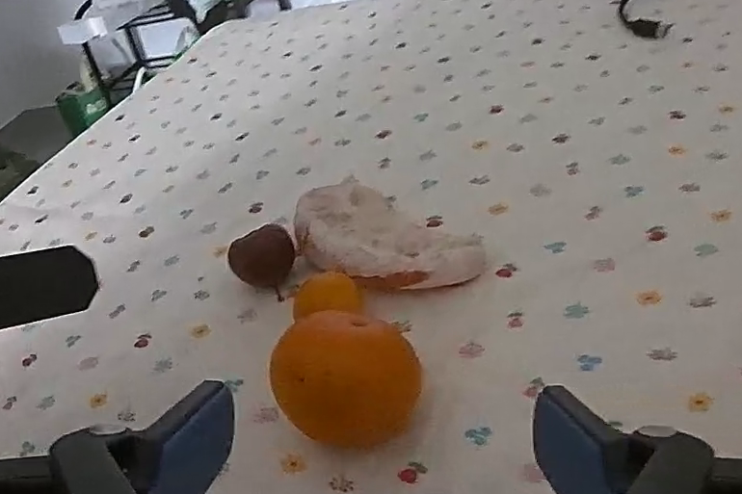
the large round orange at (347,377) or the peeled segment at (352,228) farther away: peeled segment
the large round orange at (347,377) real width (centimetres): 4
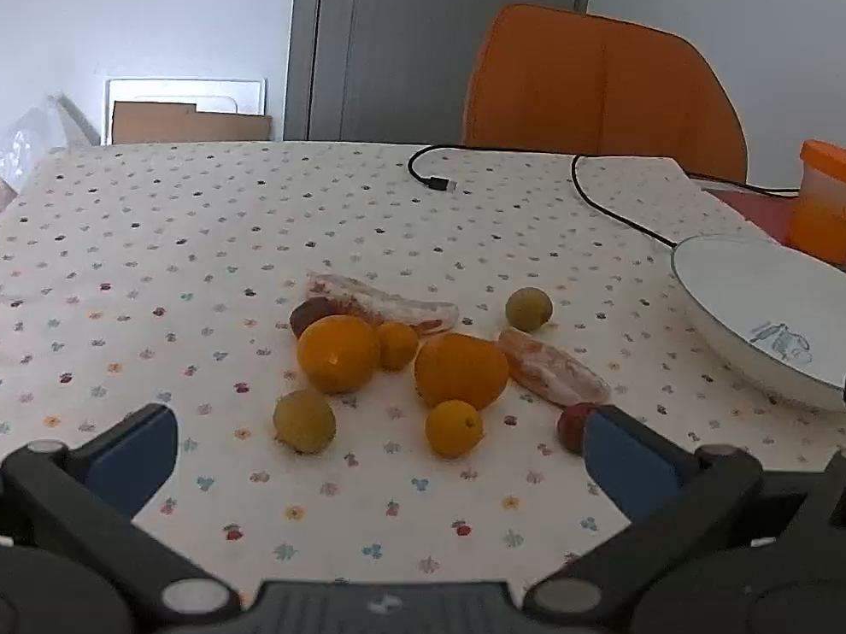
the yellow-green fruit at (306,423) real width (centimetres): 3
